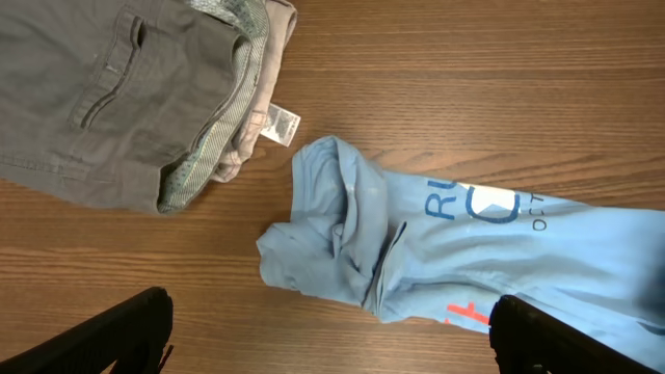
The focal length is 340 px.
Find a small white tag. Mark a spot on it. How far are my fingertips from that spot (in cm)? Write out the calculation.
Where the fingertips would meet: pixel (330, 307), depth ~ 9.5 cm
Small white tag: pixel (283, 121), depth ~ 37.8 cm
Forward = object depth - fingertip depth = 37.8 - 9.5 = 28.3 cm
Right of the fingertips ~ -5.6 cm
Down from the fingertips ~ -10.8 cm
Straight-line distance = sqrt(forward**2 + right**2 + down**2) = sqrt(28.3**2 + (-5.6)**2 + (-10.8)**2) = 30.8 cm
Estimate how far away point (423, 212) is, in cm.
37.1
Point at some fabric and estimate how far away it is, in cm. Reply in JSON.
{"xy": [434, 268], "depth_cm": 33.1}
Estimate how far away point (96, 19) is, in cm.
30.5
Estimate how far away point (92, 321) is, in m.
0.07
